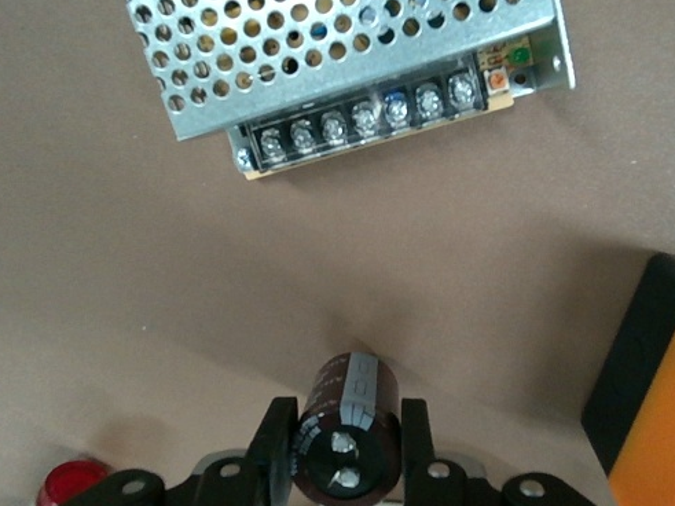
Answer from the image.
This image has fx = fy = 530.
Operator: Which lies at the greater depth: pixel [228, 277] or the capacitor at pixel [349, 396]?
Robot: pixel [228, 277]
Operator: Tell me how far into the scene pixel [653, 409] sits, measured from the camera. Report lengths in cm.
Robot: around 14.0 cm
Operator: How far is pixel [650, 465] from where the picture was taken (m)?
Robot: around 0.136 m
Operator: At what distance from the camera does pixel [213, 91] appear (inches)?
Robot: around 5.0 in
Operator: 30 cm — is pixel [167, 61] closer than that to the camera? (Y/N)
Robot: Y
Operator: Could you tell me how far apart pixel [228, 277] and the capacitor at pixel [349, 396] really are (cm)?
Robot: around 6.7 cm
